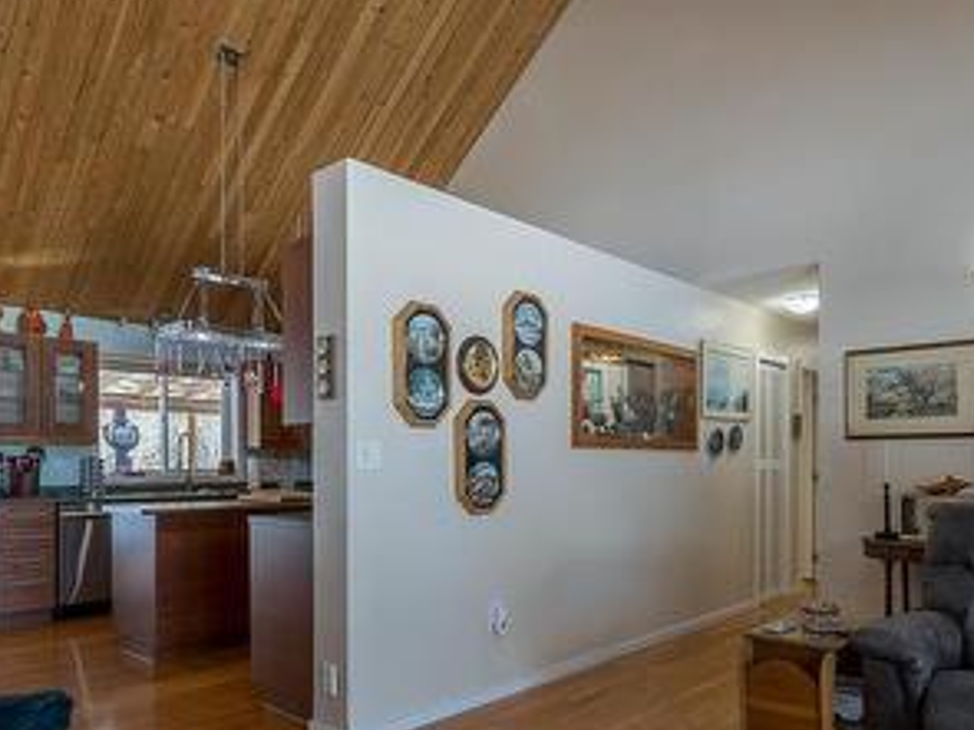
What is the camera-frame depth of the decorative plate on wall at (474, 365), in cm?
374.2
